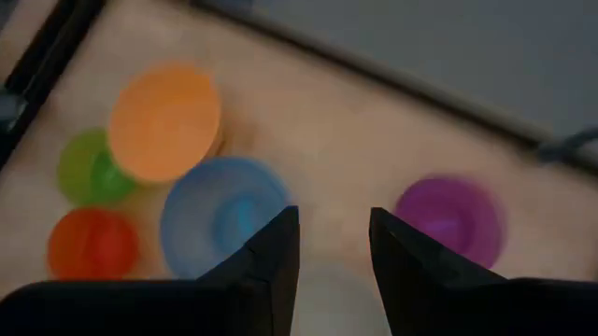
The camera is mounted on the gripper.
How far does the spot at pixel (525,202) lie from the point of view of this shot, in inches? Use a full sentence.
Looking through the camera, the spot at pixel (525,202) is about 14.7in away.
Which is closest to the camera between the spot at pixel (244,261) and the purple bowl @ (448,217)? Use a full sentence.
Measured from the camera, the closer of the spot at pixel (244,261) and the purple bowl @ (448,217) is the spot at pixel (244,261).
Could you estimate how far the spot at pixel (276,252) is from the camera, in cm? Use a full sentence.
Seen from the camera, the spot at pixel (276,252) lies at a depth of 7.1cm.
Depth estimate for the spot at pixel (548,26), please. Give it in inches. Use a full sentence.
Measured from the camera, the spot at pixel (548,26) is 16.0in away.
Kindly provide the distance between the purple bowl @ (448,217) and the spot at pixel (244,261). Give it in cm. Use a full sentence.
Measured point to point, the purple bowl @ (448,217) and the spot at pixel (244,261) are 37.8cm apart.
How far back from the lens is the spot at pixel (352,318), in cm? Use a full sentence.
The camera sees the spot at pixel (352,318) at a depth of 38.1cm.
